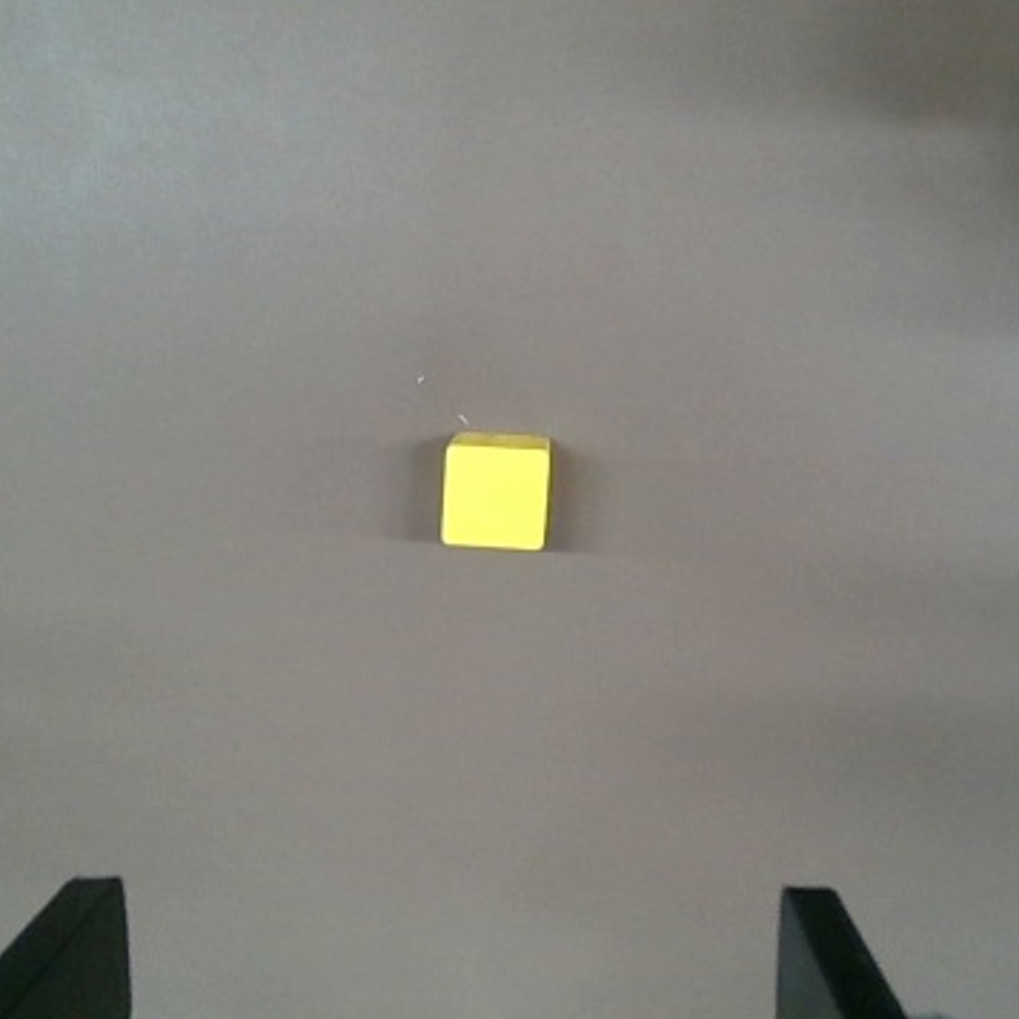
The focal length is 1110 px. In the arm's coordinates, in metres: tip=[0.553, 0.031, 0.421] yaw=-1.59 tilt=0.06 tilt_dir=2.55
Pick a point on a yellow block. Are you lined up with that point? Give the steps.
Yellow block: pixel (493, 505)
Where the gripper would land: (532, 504)
Error right in the picture ≈ -0.019 m
Error up in the picture ≈ 0.000 m
Picture right, in the arm's axes = (cos(yaw), sin(yaw)) = (cos(-1.59), sin(-1.59)) = (-0.019, -1.000)
Picture up, in the arm's axes = (-sin(yaw), cos(yaw)) = (1.000, -0.019)
Move = error right × picture right + error up × picture up = -0.019 × (-0.019, -1.000) + 0.000 × (1.000, -0.019) = (0.000, 0.019) m
Goal = tip + move = (0.553, 0.031) + (0.000, 0.019) = (0.553, 0.050) m
Distance to move = √(0.000² + 0.019²) = 0.019 m
Lined up (within 0.02 m)? 0.019 < 0.02, so yes
